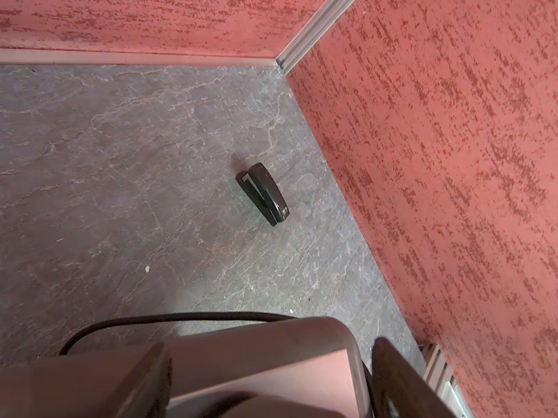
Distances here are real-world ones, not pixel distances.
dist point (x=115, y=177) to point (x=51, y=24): 199mm
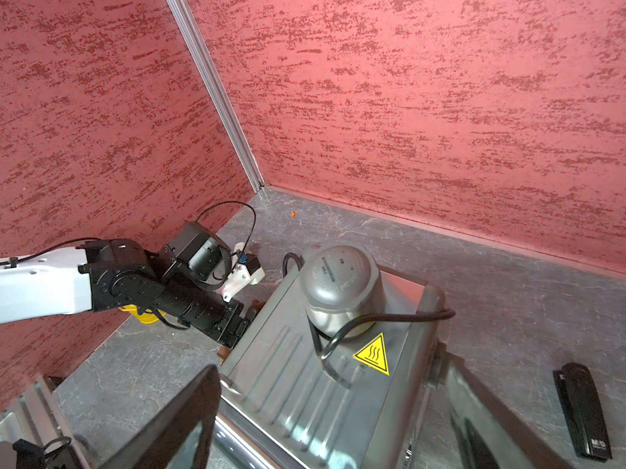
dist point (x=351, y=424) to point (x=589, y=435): 361mm
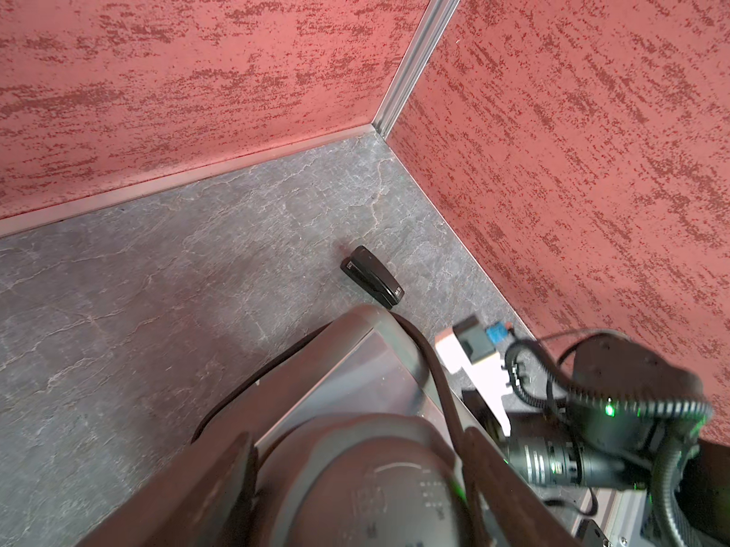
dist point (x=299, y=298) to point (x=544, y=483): 331mm
